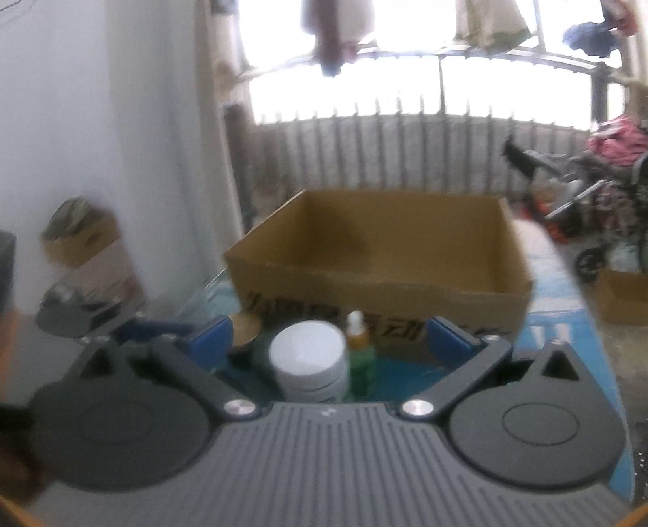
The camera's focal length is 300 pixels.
1. From this vantage point, how far off is pixel <493, 258>?
A. 684 millimeters
B. 251 millimeters
C. 414 millimeters
D. 1127 millimeters
C
2. How far into the scene is pixel <366, 71>, counting from the camera?
A. 529 millimeters
B. 289 millimeters
C. 1773 millimeters
D. 968 millimeters
C
3. Say whether pixel <578, 269> is located less than 700 millimeters from the camera that shot this.
A. No
B. Yes
A
